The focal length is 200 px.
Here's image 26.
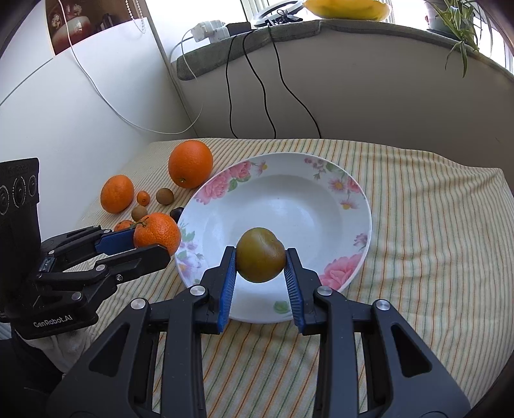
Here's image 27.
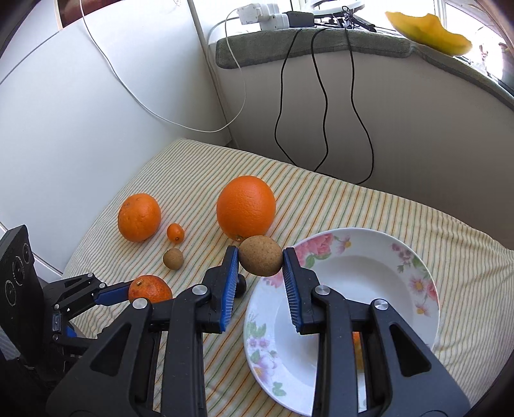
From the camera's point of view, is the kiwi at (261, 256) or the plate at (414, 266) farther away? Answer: It's the plate.
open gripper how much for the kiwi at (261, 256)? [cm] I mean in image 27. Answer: Just about 2.5 cm.
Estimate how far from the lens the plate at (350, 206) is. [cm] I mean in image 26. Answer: The camera is 15.5 cm from the plate at (350, 206).
